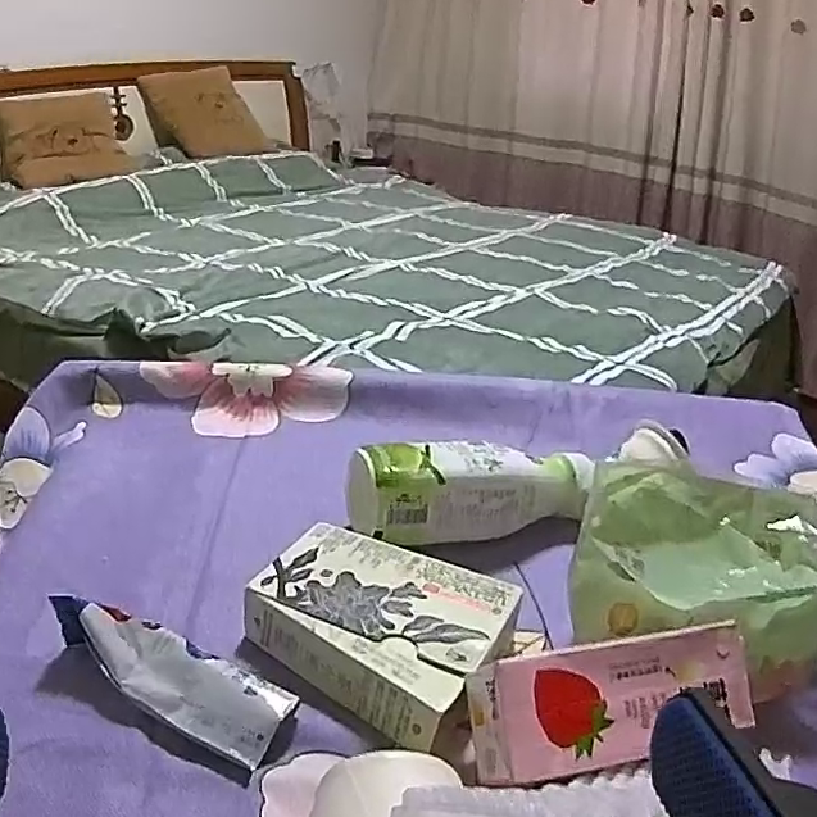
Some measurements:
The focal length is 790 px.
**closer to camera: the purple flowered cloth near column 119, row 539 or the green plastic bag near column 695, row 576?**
the green plastic bag

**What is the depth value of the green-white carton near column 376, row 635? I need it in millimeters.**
339 mm

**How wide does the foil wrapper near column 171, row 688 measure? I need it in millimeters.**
37 mm

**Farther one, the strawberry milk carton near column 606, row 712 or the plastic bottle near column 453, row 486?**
the plastic bottle

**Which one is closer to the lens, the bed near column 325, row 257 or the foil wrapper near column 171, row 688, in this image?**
the foil wrapper

